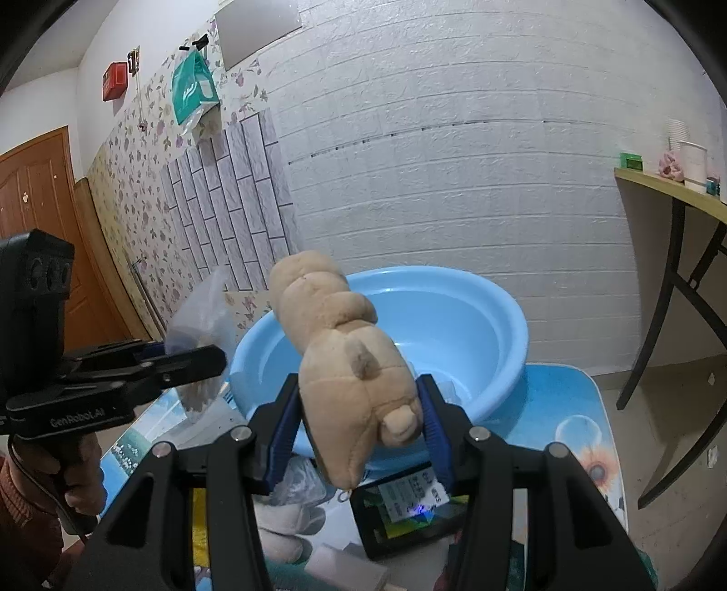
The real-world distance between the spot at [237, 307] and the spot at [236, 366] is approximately 95.7 cm.
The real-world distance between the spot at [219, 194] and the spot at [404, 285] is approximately 81.5 cm.
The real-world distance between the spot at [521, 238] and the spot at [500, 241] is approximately 5.5 cm.
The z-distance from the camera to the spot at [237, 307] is 107.9 cm.
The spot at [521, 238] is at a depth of 59.8 cm.
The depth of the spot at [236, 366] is 21.4 cm.
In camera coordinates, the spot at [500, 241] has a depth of 62.2 cm.
